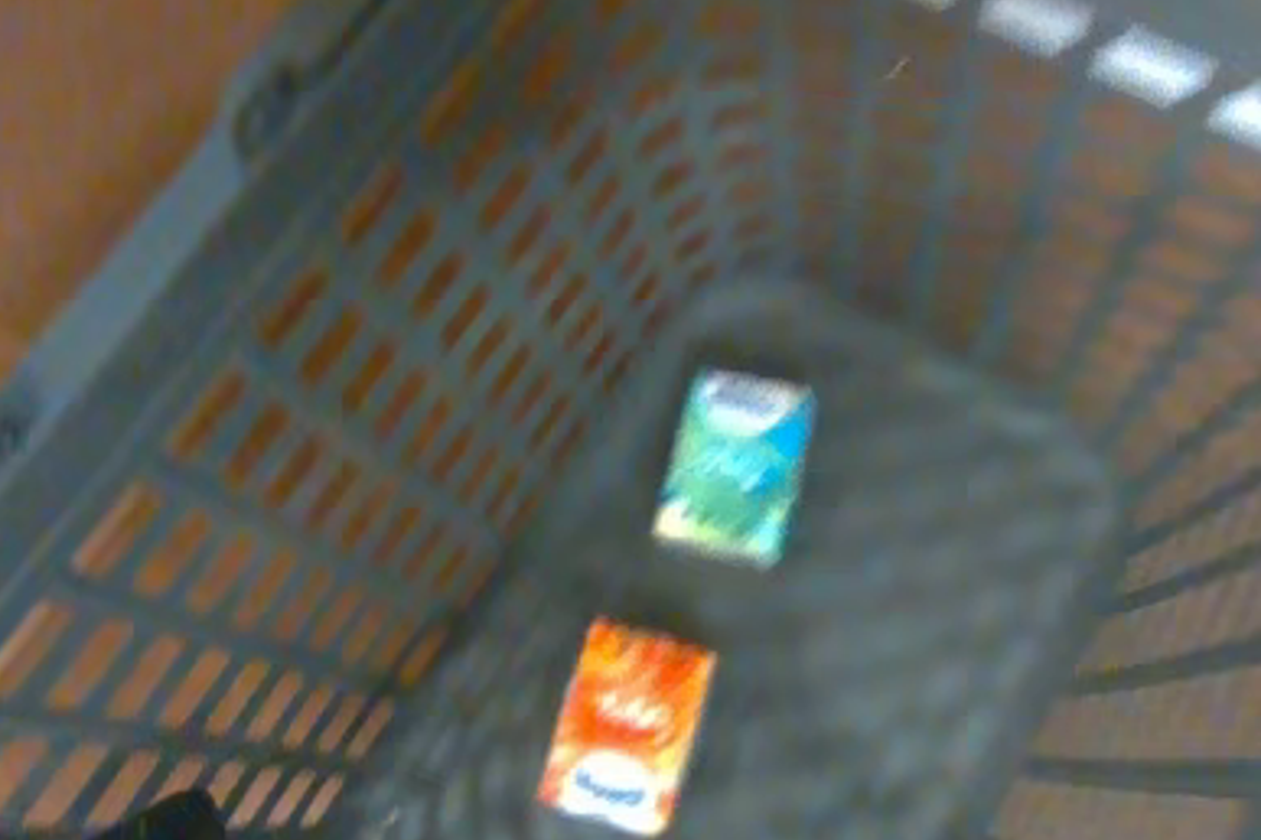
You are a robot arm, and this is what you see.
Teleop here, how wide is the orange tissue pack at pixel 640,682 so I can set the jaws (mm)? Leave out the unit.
56

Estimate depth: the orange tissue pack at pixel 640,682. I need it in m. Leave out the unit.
0.425

